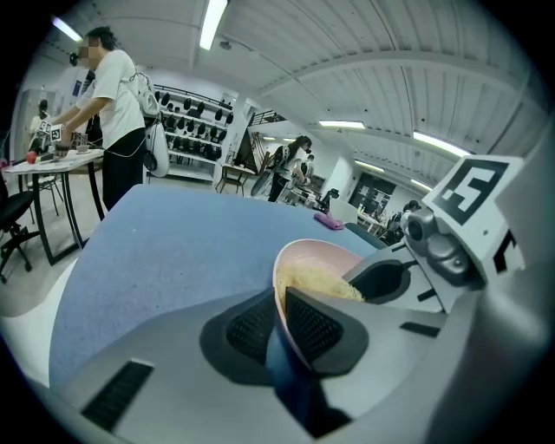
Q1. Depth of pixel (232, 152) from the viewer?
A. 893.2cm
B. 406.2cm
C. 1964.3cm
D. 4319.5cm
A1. B. 406.2cm

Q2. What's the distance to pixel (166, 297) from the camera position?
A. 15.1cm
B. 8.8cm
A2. B. 8.8cm

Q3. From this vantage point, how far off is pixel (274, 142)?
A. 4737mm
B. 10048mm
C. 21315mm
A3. A. 4737mm

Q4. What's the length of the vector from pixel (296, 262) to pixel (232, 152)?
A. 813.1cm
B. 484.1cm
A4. B. 484.1cm

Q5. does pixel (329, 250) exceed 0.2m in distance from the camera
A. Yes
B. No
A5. A. Yes

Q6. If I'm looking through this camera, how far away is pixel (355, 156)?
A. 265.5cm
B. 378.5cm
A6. B. 378.5cm

